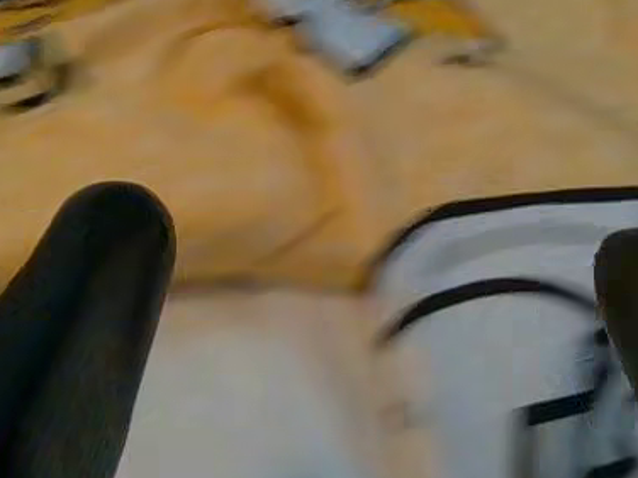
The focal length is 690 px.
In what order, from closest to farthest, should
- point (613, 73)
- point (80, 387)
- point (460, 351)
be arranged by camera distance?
1. point (80, 387)
2. point (460, 351)
3. point (613, 73)

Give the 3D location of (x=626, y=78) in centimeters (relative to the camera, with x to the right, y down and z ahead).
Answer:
(17.8, -9.3, 39.0)

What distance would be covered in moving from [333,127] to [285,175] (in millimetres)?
27

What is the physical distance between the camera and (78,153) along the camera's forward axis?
291mm

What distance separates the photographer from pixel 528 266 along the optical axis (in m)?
0.243

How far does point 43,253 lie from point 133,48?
0.957 feet

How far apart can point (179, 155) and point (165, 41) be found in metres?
0.093

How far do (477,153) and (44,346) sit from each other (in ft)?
0.733

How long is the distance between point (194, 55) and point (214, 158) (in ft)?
0.255

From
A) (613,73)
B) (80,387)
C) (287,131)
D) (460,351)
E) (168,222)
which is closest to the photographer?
(80,387)

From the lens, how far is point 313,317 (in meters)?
0.276

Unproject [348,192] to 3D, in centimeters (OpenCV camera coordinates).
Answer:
(1.2, -1.8, 26.6)

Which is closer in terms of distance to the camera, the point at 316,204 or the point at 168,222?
the point at 168,222

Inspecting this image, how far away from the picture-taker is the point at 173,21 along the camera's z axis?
358 mm

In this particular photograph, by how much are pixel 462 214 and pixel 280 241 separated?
7.1 cm

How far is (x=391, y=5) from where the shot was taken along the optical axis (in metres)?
0.430

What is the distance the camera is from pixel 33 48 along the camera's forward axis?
0.347 metres

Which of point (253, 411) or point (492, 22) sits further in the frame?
point (492, 22)

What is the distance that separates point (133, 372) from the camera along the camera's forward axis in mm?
91

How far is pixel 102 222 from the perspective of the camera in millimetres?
88

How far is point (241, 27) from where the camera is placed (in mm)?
336

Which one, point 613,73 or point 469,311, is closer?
point 469,311

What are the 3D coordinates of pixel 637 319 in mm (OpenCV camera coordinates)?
(42, 11, 92)
